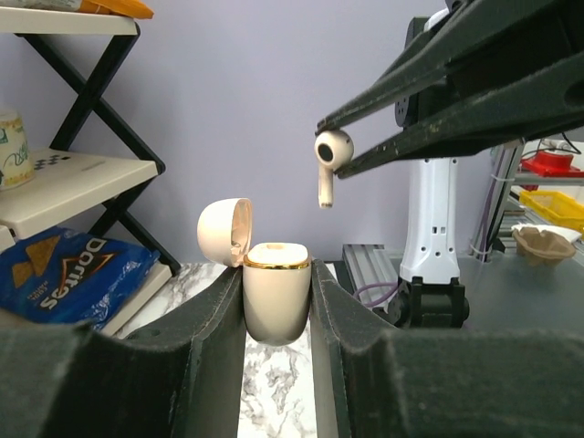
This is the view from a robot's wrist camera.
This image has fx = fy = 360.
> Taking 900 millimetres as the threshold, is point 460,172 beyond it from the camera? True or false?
False
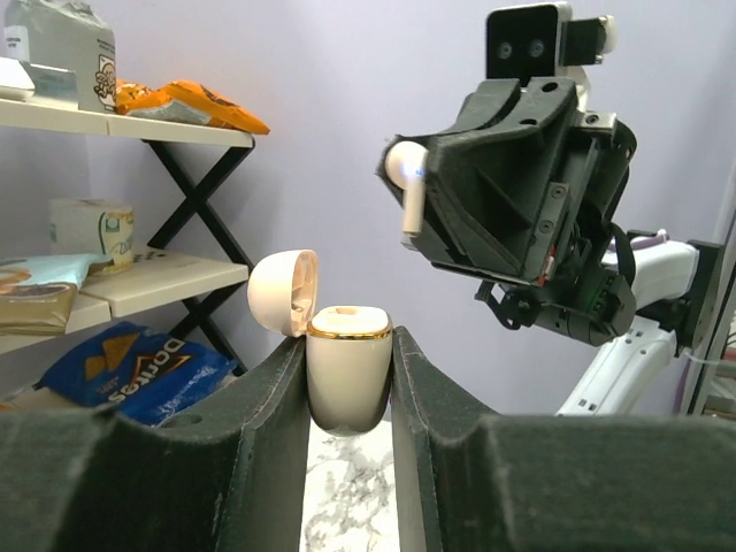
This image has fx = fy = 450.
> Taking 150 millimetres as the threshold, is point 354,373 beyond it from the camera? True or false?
False
